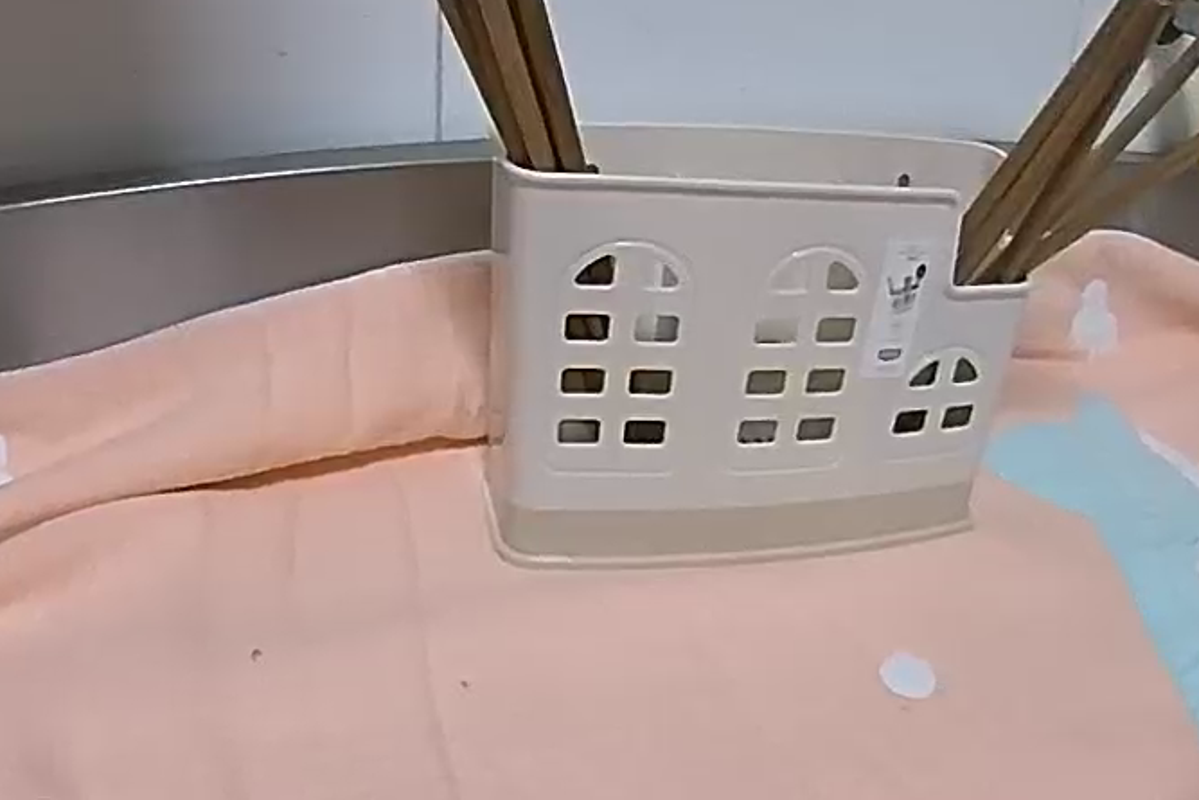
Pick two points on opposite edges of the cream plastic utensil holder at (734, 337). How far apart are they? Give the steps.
Real span ≈ 15.4 cm
Opposite edges: (753, 553), (762, 129)
Span in pixels = √((762 − 753)² + (553 − 129)²) = 424 px
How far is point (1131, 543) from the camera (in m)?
0.422
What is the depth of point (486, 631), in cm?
36.0
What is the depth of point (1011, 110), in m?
0.505
